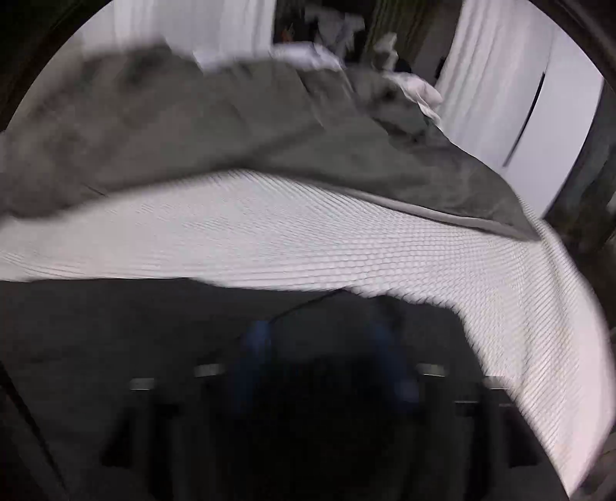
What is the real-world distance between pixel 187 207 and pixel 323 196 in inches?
7.68

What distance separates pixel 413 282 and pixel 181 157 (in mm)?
383

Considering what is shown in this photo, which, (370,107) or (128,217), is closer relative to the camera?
(128,217)

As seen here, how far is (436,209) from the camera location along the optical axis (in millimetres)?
317

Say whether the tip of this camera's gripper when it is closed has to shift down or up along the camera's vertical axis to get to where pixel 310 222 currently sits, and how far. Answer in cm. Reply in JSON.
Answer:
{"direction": "up", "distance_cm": 8.7}

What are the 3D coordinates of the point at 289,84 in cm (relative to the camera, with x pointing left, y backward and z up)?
(5.7, -41.5, 39.7)

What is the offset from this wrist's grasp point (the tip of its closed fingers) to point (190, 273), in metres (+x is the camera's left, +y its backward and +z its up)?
(0.127, -0.088, 0.027)

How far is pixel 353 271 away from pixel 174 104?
465 mm

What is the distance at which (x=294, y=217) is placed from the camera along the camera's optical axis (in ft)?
0.97

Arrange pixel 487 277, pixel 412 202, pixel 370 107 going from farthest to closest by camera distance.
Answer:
pixel 370 107
pixel 412 202
pixel 487 277

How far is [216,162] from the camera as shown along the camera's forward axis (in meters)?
0.32

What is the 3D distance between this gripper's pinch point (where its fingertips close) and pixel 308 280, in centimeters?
10.8

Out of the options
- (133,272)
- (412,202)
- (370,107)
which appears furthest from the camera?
(370,107)

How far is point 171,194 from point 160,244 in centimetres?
11.4

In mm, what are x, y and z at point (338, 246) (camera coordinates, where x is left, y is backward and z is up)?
(-26, -272, 20)

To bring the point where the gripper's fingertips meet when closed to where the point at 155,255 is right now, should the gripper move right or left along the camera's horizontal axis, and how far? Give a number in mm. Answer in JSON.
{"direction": "left", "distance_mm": 181}

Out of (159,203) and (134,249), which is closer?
(134,249)

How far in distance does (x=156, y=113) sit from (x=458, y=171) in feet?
1.90

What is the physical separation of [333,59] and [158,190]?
91.3 centimetres

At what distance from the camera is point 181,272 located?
216 millimetres

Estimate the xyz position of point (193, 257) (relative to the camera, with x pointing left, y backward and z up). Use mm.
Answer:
(131, -231, 7)

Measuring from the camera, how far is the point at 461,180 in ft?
1.10

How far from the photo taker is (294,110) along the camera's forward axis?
0.38 meters

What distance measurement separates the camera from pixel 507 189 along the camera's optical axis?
0.36m

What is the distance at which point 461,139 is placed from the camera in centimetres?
123.3

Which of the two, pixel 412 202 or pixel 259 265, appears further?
pixel 412 202

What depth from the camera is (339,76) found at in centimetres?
43.5
